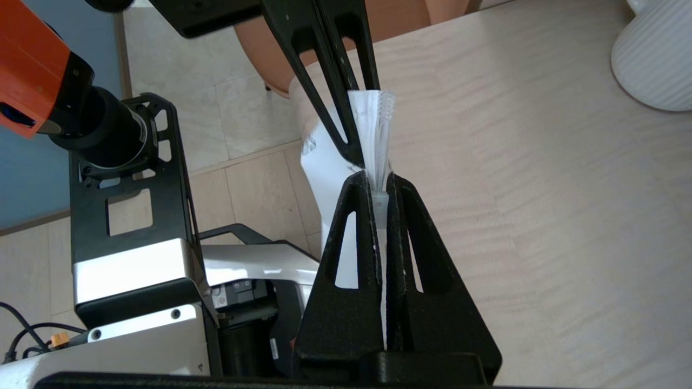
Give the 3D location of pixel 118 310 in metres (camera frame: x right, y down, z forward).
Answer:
(-0.295, 0.156, 0.442)

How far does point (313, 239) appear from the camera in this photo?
1092 mm

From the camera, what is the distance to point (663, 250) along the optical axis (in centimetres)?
25.5

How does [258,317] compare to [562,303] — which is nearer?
[562,303]

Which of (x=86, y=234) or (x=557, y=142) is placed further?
(x=86, y=234)

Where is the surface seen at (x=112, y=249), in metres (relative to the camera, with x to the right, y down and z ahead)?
(-0.308, 0.078, 0.451)

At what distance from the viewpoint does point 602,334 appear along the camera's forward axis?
0.241 metres

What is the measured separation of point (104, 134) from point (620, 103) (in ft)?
1.782

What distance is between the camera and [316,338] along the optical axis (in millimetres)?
71

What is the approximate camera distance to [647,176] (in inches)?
10.79

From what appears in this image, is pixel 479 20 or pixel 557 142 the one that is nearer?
pixel 557 142

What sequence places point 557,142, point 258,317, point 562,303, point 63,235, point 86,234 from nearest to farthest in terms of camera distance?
1. point 562,303
2. point 557,142
3. point 86,234
4. point 258,317
5. point 63,235

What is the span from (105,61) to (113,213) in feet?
3.665

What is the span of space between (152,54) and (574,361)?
1697 millimetres

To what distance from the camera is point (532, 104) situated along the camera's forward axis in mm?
302

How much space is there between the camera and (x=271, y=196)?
1.159 m

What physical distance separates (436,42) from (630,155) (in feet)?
0.623

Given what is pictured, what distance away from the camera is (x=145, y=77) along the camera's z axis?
1.410m

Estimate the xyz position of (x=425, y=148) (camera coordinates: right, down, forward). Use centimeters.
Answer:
(6.7, -3.6, 29.7)

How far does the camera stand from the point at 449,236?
0.272 meters

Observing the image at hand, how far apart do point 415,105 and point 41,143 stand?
977 millimetres

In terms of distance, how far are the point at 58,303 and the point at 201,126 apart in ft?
2.416

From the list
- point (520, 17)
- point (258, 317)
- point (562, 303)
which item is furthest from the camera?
point (258, 317)
